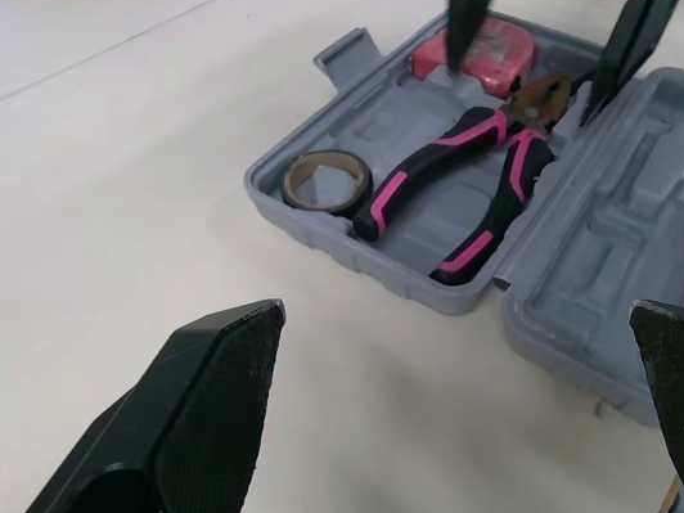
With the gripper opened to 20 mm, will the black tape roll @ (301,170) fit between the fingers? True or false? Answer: false
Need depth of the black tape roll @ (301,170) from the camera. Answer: around 239 mm
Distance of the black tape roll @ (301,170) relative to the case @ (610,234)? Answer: around 143 mm
